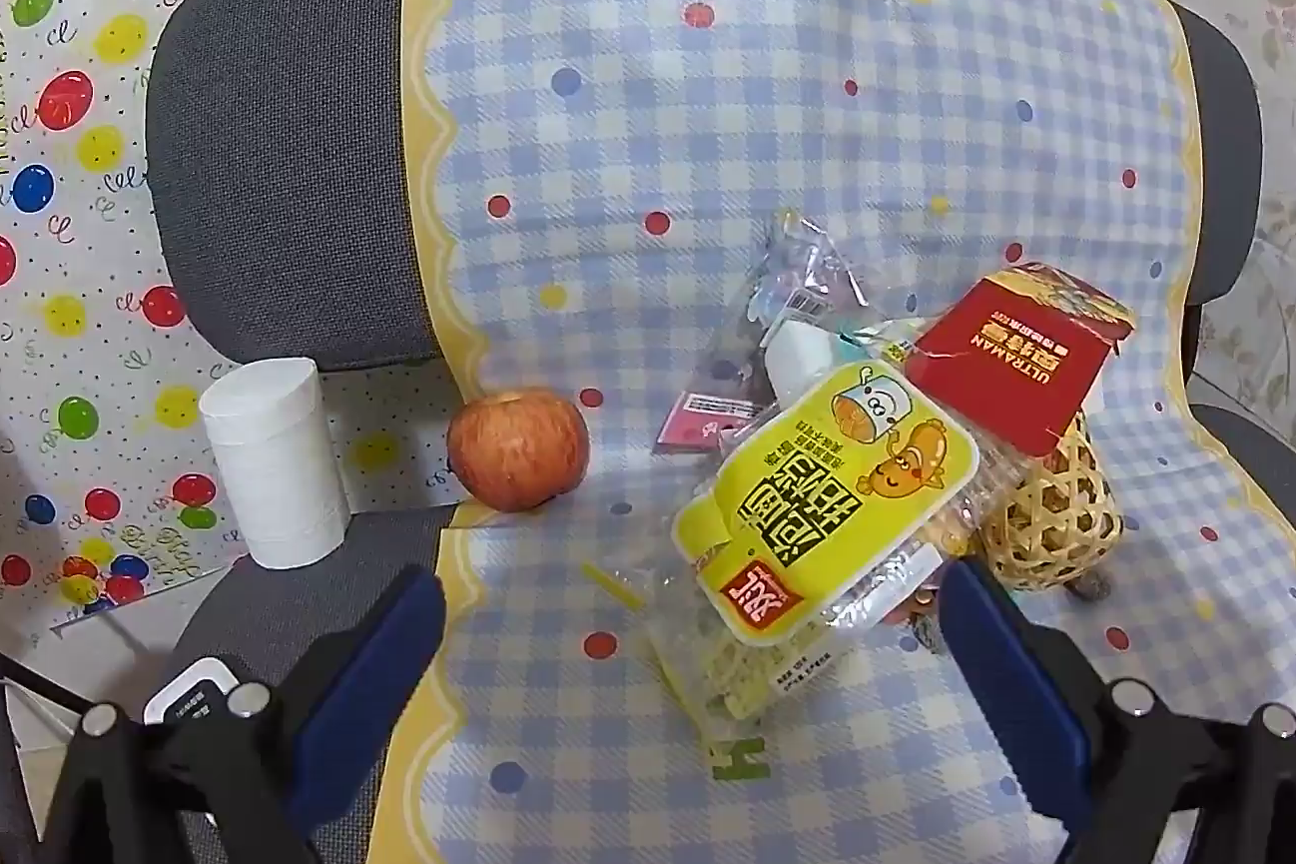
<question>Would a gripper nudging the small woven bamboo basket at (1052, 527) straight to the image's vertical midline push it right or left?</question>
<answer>left</answer>
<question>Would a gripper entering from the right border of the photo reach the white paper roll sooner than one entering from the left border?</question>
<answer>no</answer>
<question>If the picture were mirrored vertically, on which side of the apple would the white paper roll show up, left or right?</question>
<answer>left</answer>
